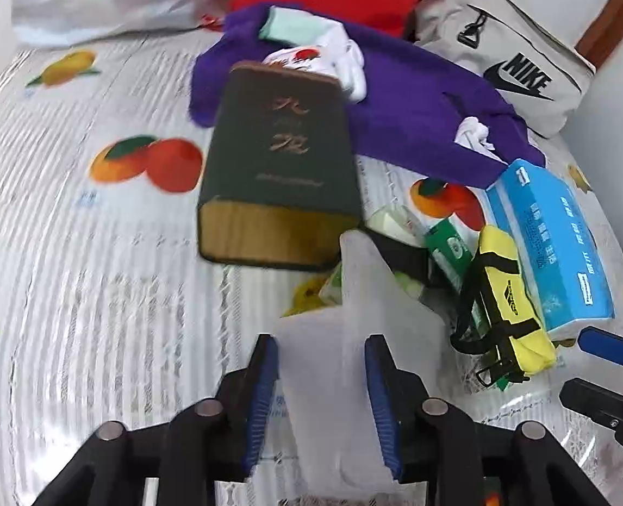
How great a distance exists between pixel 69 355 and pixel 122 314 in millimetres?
39

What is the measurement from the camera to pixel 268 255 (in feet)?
0.604

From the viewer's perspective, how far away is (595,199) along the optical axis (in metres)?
0.425

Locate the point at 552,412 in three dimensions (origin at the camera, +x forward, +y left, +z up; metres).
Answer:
(0.197, -0.196, -0.130)

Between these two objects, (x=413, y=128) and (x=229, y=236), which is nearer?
(x=229, y=236)

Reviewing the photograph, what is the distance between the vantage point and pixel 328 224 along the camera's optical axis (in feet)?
0.516

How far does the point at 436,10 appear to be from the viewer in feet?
1.177

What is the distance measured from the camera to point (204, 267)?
185mm

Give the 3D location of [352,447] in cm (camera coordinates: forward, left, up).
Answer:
(11.8, -1.6, -7.9)

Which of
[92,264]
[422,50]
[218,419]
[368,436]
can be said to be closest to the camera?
[218,419]

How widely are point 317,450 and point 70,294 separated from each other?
154 millimetres

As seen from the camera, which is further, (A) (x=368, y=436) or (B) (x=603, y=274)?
(B) (x=603, y=274)

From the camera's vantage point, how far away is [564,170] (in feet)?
1.376

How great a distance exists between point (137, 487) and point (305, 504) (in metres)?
0.112

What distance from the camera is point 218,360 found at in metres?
0.161

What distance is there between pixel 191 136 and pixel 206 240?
0.355ft

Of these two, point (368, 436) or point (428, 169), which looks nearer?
point (368, 436)

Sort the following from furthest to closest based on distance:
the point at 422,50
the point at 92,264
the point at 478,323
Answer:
the point at 422,50, the point at 478,323, the point at 92,264

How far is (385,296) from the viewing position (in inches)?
5.71

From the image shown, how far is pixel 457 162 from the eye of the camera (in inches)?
10.60

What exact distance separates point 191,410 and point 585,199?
594mm

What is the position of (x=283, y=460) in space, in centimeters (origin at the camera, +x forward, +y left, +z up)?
(14.4, 1.5, -10.4)

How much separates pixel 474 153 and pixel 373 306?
0.674ft
